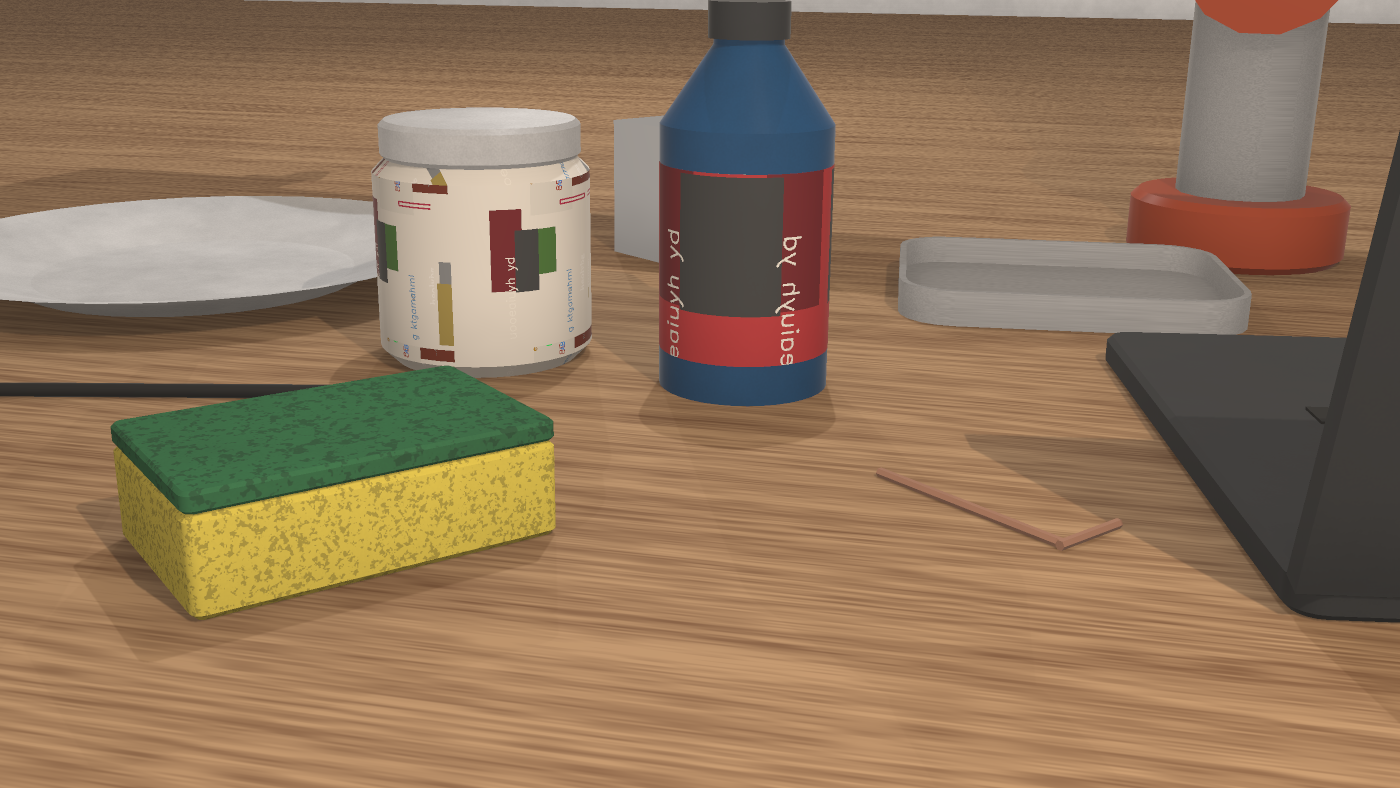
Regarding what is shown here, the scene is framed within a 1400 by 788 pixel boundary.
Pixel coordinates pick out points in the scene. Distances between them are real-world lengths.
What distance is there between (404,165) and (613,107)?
3.164 feet

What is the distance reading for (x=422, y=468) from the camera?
15.13 inches

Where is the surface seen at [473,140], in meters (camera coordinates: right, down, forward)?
(-0.083, -0.093, 0.532)

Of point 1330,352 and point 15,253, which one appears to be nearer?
point 1330,352

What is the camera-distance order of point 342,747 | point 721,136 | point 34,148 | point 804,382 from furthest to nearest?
1. point 34,148
2. point 804,382
3. point 721,136
4. point 342,747

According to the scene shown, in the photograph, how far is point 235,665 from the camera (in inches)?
13.29

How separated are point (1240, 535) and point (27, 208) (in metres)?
0.772

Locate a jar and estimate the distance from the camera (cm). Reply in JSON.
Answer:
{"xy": [482, 239], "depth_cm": 54.0}

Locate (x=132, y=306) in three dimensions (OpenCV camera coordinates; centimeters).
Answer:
(-24.6, -3.8, 62.6)

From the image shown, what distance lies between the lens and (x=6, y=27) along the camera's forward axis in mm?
2684

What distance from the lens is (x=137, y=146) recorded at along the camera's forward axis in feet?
3.852

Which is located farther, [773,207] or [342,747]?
[773,207]

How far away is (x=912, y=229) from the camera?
2.837 ft

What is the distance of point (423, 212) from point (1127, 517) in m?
0.276

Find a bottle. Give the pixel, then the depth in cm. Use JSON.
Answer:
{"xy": [745, 219], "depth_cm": 51.0}

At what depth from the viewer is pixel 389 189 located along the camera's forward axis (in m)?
0.547

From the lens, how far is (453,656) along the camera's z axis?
34.3 centimetres

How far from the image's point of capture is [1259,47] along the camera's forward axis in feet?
2.429

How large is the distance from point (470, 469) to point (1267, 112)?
0.530 meters
